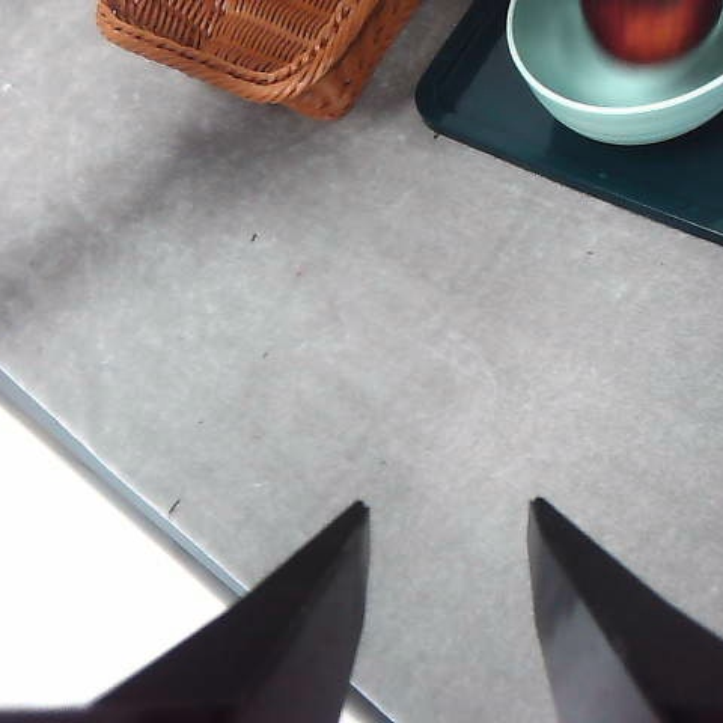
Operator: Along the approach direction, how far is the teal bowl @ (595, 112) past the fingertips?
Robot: 20.1 centimetres from the fingertips.
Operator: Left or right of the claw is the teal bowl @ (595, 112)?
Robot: The teal bowl @ (595, 112)? right.
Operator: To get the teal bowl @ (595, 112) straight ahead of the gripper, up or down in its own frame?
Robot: You'd move up.
